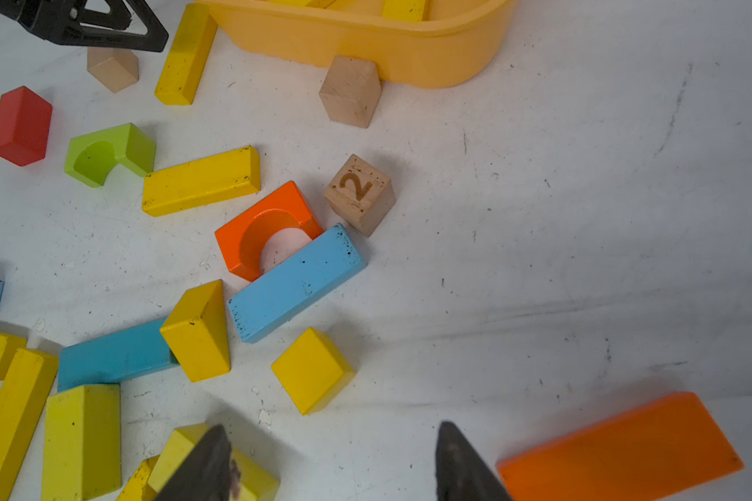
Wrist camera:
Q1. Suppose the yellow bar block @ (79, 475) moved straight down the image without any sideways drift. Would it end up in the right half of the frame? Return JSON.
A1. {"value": "no"}

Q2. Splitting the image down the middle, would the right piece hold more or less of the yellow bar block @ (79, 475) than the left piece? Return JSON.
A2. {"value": "less"}

